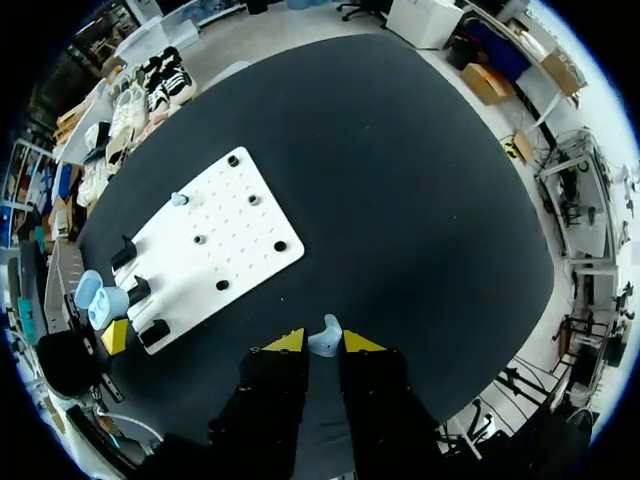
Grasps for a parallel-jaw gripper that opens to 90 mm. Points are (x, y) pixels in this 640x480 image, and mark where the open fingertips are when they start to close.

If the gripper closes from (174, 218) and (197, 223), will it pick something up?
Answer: No

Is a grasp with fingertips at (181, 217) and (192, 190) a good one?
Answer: Yes

